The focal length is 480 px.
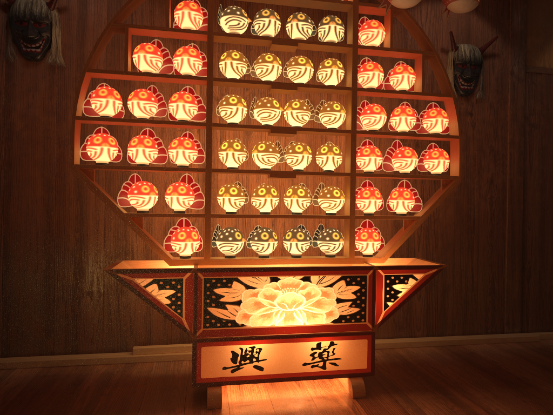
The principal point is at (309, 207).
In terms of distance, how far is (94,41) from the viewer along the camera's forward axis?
9.10 ft

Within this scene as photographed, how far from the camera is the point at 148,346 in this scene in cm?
277

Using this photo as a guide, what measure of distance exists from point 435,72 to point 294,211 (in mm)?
1110

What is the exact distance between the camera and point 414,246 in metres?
3.21

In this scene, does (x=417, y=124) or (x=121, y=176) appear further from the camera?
(x=121, y=176)

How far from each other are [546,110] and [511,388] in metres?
2.01

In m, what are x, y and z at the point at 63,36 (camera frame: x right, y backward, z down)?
(-1.41, -2.74, -0.98)

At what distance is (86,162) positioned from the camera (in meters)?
2.77

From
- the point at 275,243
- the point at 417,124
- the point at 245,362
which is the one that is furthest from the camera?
the point at 417,124

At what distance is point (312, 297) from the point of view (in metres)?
2.29

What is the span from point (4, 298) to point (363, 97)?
2445 millimetres

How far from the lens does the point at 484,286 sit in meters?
3.33

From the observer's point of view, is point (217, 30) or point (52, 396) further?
point (217, 30)

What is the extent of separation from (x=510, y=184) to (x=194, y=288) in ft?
7.61

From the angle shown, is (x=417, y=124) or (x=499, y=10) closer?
(x=417, y=124)

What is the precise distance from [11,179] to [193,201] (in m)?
1.17

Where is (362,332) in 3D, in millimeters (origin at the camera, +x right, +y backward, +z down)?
(256, -2346, 615)

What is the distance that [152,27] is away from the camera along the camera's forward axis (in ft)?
7.38

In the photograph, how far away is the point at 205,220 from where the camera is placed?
231 centimetres

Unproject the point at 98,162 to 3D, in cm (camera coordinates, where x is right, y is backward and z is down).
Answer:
(-99, -223, -21)

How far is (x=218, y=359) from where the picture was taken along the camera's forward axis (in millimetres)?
2202

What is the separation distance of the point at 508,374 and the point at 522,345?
0.65 meters

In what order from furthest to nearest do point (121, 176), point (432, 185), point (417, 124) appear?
point (432, 185) → point (121, 176) → point (417, 124)
